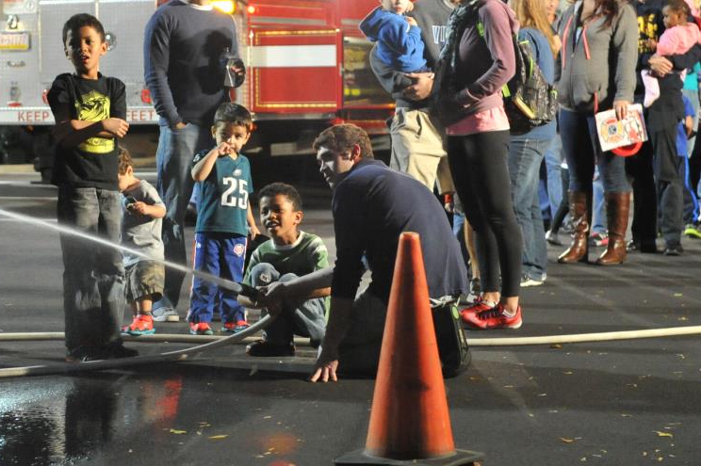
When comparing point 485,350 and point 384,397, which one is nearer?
point 384,397

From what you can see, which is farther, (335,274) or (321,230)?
(321,230)

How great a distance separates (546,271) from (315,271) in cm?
356

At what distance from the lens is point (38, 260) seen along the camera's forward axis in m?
12.5

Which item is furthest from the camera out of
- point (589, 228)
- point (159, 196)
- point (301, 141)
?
point (301, 141)

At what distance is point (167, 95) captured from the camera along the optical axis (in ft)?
30.7

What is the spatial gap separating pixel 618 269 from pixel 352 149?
180 inches

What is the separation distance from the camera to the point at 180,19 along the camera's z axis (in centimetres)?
942

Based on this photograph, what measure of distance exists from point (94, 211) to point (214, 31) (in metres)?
1.57

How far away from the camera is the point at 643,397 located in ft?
24.0

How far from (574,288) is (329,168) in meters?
3.45

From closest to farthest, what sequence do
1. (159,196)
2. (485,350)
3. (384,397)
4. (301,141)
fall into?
(384,397) < (485,350) < (159,196) < (301,141)

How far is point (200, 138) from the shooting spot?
9402 mm

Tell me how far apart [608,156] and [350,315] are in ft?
15.3

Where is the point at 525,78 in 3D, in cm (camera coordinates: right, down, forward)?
(89, -79, 970)

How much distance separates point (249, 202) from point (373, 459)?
3.58 m

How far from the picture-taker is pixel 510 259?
909 centimetres

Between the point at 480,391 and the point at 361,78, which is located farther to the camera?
the point at 361,78

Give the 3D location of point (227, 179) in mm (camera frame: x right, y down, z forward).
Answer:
(-587, -256, 9020)

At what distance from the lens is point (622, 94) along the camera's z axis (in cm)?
1138

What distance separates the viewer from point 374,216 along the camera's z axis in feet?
24.0

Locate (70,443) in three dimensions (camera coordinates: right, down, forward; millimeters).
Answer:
(-957, 722, 6431)

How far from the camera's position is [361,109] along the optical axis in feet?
60.3
